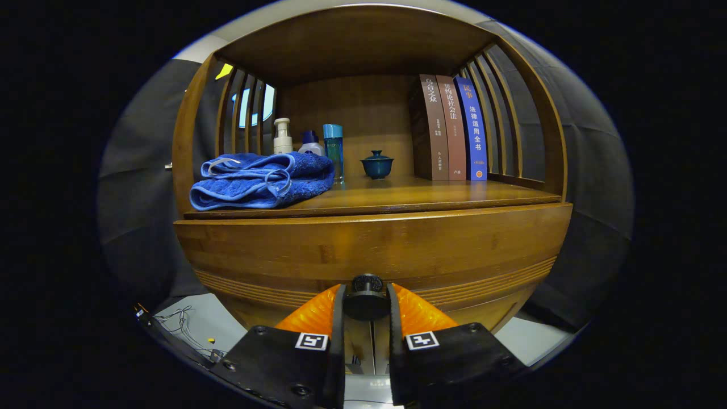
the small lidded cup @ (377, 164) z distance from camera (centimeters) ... 37.3
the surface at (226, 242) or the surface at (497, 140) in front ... surface at (226, 242)
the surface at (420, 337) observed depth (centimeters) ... 6.3
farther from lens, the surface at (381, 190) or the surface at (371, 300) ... surface at (381, 190)
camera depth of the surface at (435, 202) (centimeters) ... 15.4
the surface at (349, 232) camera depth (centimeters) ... 14.1
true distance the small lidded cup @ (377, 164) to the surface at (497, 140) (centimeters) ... 25.8
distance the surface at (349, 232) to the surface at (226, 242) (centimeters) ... 12.9
